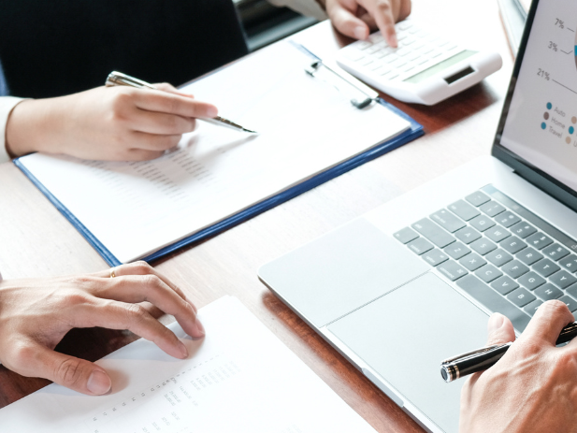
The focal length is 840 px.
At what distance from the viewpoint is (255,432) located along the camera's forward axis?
733mm

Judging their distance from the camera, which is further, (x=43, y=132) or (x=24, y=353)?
(x=43, y=132)

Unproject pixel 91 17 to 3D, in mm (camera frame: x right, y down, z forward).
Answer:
(-336, -340, 1463)

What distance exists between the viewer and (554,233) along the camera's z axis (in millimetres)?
875

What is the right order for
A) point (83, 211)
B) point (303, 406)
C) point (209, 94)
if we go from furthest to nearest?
point (209, 94) → point (83, 211) → point (303, 406)

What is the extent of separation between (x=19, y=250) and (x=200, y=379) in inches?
13.0

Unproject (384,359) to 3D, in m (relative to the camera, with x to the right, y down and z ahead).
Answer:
(0.09, 0.13, 0.77)

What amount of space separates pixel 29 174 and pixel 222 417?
0.52 metres

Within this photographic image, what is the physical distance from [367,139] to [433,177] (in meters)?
0.11

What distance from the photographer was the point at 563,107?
0.88 m

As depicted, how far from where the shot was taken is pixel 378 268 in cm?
87

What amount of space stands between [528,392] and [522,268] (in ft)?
0.64

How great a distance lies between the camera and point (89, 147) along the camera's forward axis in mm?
1111

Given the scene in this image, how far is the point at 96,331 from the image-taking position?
2.88 ft

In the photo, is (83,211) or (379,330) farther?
(83,211)

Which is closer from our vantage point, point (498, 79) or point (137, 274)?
point (137, 274)

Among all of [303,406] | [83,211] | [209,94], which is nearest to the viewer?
[303,406]

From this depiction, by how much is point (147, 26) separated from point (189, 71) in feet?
0.39

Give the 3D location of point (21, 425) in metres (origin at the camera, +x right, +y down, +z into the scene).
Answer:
(-0.25, 0.19, 0.79)

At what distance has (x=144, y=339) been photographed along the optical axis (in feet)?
2.78

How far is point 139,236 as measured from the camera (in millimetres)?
982

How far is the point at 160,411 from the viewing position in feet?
2.53

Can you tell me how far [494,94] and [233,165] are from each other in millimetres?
373
